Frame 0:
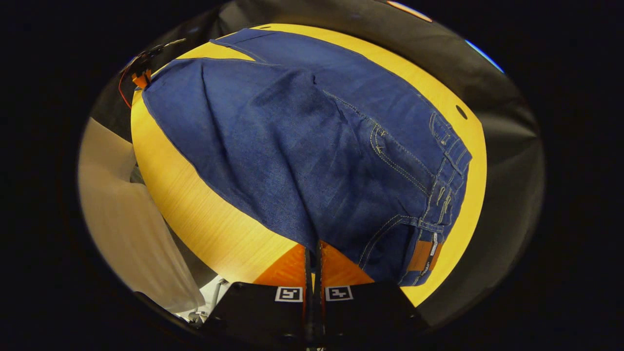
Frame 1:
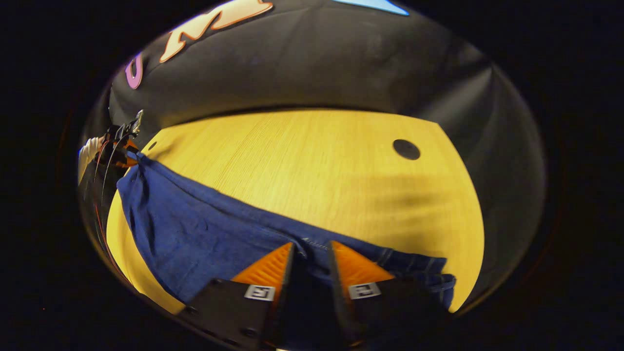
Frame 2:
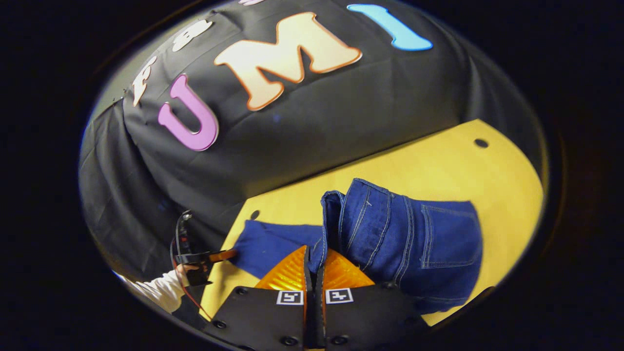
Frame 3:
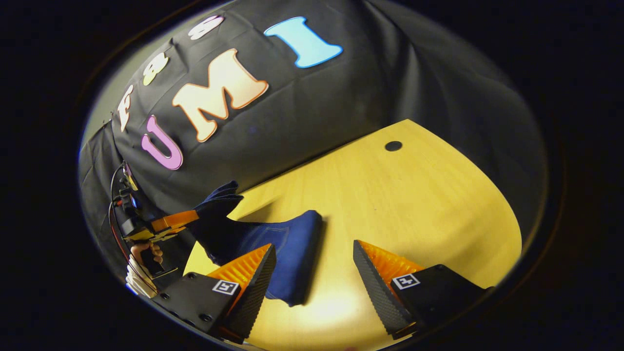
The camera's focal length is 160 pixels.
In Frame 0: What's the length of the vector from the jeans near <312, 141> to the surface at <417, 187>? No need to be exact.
That's roughly 146 millimeters.

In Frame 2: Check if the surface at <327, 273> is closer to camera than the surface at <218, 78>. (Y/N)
Y

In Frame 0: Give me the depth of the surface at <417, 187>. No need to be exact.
169 millimeters or so.

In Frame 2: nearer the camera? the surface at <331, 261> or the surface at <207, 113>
It's the surface at <331, 261>.

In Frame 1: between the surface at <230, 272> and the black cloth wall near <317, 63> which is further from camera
The farther one is the black cloth wall near <317, 63>.

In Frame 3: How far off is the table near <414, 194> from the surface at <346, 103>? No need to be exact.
Just about 380 millimeters.

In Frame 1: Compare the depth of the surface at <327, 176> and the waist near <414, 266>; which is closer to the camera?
It's the waist near <414, 266>.

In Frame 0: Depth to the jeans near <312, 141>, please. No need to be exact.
The depth is 167 millimeters.

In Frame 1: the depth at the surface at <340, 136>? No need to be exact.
The surface at <340, 136> sits about 285 millimeters away.

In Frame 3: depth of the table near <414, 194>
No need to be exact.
I'd say 276 millimeters.

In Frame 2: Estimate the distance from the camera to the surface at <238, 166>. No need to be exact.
It's 543 millimeters away.

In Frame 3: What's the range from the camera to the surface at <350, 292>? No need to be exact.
193 millimeters from the camera.

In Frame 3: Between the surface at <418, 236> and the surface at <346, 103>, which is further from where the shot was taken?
The surface at <346, 103> lies farther out.

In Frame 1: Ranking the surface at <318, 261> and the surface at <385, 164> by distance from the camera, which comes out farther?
The surface at <385, 164> is more distant.

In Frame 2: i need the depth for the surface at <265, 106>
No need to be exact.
About 383 millimeters.

